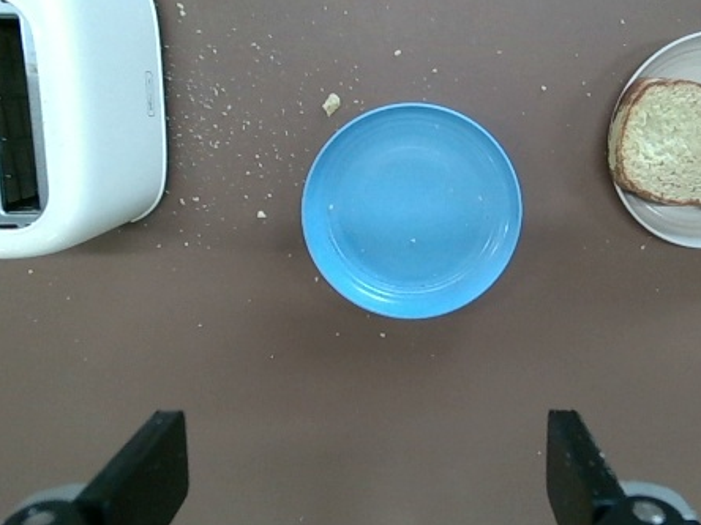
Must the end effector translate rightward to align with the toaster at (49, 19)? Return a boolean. False
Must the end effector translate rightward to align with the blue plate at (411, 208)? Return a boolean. True
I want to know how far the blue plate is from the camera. 57 centimetres.
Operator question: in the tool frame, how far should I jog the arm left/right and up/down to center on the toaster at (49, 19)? Left 22 centimetres and up 15 centimetres.
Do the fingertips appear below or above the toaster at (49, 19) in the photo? Below.
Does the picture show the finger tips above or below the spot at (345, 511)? Above.
